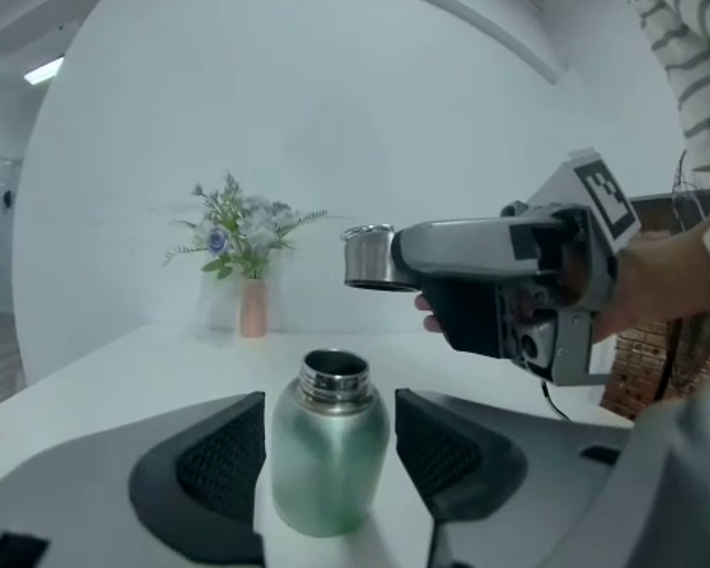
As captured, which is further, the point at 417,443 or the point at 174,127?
the point at 174,127

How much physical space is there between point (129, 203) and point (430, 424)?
2.237ft

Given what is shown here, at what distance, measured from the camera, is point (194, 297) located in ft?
1.470

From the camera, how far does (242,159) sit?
45.4cm

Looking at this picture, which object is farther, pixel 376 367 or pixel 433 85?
pixel 433 85

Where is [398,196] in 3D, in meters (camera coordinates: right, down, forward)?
(0.117, -0.228, 0.575)

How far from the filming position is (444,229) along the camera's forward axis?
115 mm

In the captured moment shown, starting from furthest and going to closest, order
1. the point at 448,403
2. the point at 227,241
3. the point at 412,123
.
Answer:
the point at 412,123, the point at 227,241, the point at 448,403

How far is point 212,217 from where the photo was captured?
36.2 centimetres

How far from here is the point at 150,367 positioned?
0.870ft

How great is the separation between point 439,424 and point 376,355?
41.2 cm

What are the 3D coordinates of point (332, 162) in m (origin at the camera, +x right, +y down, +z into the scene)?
(-0.050, -0.297, 0.518)

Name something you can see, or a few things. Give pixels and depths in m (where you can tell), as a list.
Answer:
- lid (370, 259): 0.129 m
- green metal bottle (329, 452)

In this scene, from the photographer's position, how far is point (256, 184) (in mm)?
470

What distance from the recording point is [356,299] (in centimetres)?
56.6

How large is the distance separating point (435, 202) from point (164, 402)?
2.350 ft

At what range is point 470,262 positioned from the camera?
11.1 centimetres

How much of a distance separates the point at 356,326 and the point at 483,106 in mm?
884
